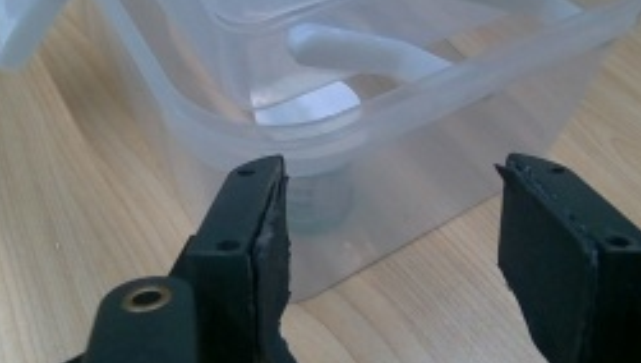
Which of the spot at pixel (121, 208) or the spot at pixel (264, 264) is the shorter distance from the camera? spot at pixel (264, 264)
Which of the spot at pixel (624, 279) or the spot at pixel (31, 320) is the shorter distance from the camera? spot at pixel (624, 279)
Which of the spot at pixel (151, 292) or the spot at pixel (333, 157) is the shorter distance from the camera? spot at pixel (151, 292)
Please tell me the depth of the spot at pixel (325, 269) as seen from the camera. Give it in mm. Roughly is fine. 214
